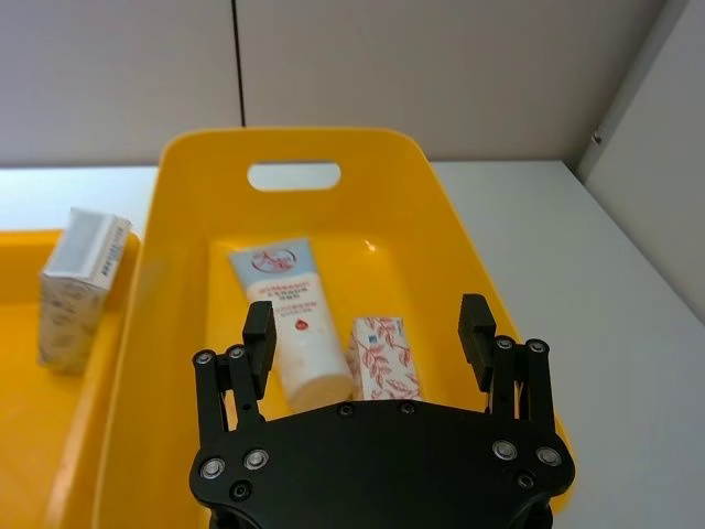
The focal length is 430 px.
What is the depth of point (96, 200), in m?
0.410
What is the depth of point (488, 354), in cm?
15.3
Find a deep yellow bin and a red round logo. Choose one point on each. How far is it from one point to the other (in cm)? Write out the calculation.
Deep yellow bin: at (394, 254), depth ≈ 37.4 cm
Red round logo: at (278, 259), depth ≈ 33.1 cm
Difference in the image plane ≈ 9.3 cm
Depth difference = 37.4 - 33.1 = 4.3 cm
Total distance = √(difference in the image plane² + depth difference²) = √(9.3² + 4.3²) = 10.2 cm
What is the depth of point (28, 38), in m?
0.344
